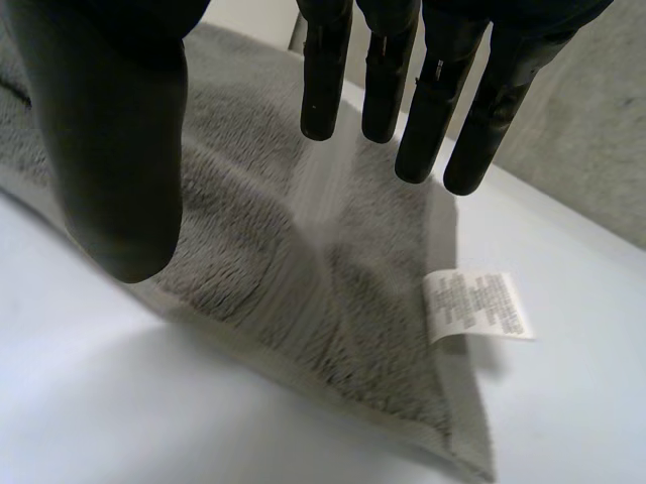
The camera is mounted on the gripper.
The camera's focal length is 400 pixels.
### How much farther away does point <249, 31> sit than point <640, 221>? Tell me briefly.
310 mm more distance.

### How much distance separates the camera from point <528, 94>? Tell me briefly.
Close to 598 mm.

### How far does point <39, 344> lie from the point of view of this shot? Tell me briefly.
It's about 173 mm away.

